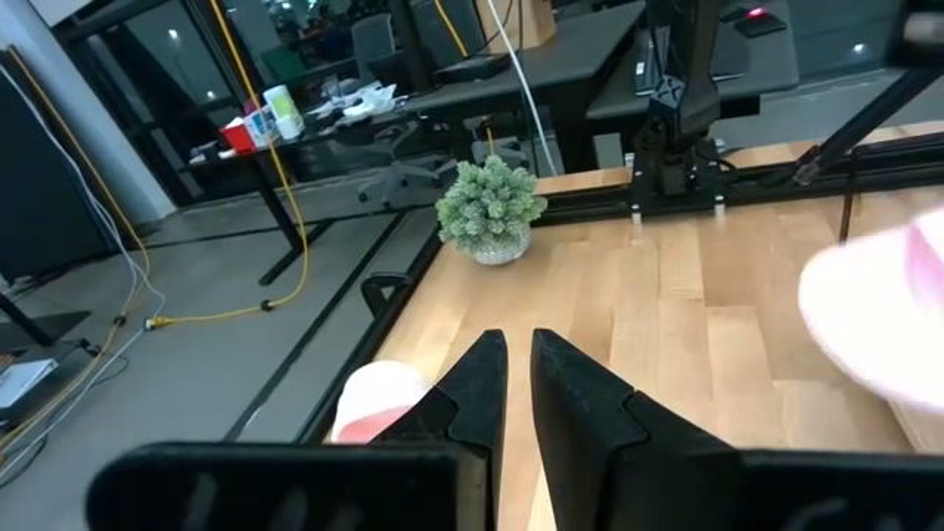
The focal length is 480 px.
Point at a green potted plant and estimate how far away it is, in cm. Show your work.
Pixel: (490, 207)
Endpoints: (466, 253), (513, 169)
Size in pixels = √((513 - 466)² + (253 - 169)²) = 96 px
Actual size ≈ 12.8 cm
Distance = focal length · actual size / size in pixels = 480 · 12.8 / 96 = 64.0 cm
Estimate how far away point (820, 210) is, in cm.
58.2
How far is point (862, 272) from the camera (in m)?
0.245
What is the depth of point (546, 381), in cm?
8.8
